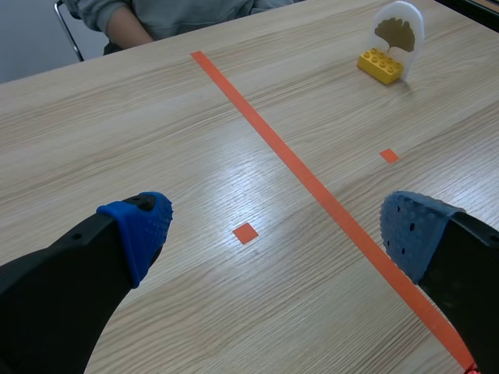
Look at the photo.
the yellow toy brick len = 7 cm
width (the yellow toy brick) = 4 cm
